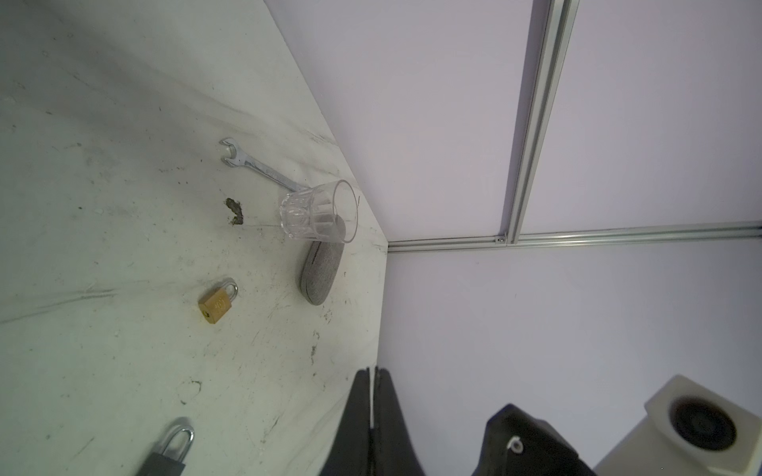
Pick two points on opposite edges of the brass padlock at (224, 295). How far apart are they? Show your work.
Actual span ≈ 4.6 cm
Endpoints: (203, 315), (237, 285)
Span in pixels = sqrt((237 - 203)^2 + (315 - 285)^2) = 45 px
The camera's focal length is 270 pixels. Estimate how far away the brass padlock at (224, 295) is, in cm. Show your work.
Distance from the camera = focal length * actual span / span in pixels = 270 * 4.6 / 45 = 27.6 cm
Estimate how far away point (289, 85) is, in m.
0.416
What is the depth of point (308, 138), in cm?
45.9
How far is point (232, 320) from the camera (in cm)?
29.4
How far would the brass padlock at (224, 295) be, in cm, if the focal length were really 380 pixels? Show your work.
Distance from the camera = focal length * actual span / span in pixels = 380 * 4.6 / 45 = 38.8 cm
